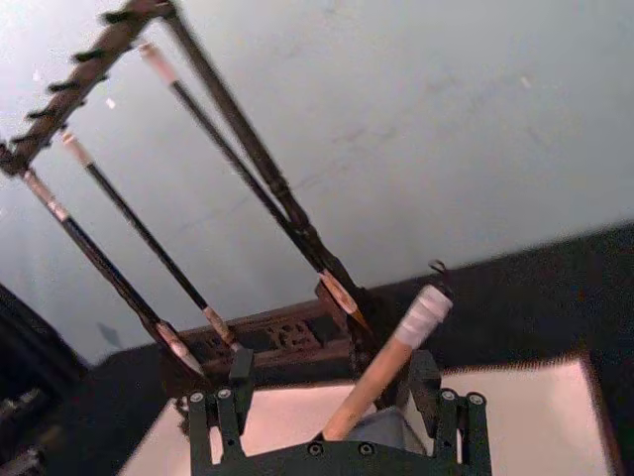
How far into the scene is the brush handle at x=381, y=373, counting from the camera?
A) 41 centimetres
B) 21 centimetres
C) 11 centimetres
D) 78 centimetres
B) 21 centimetres
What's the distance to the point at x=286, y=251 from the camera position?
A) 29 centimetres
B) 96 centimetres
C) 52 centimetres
C) 52 centimetres
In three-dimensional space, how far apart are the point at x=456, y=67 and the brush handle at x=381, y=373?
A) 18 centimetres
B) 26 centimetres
B) 26 centimetres
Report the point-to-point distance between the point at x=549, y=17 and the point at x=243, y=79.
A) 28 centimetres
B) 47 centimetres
A) 28 centimetres
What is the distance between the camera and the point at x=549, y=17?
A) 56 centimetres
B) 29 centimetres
B) 29 centimetres
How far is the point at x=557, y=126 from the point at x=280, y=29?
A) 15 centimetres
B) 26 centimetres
B) 26 centimetres
